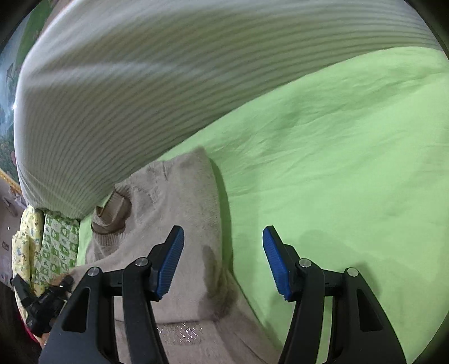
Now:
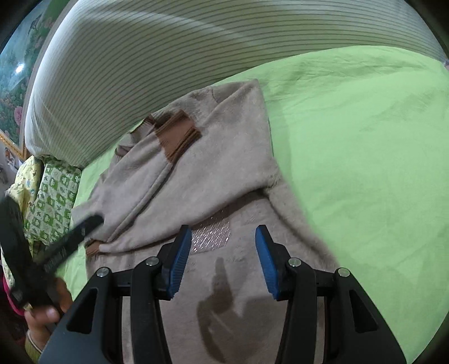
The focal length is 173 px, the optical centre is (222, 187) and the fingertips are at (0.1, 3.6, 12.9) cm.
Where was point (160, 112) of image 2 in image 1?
[122, 184]
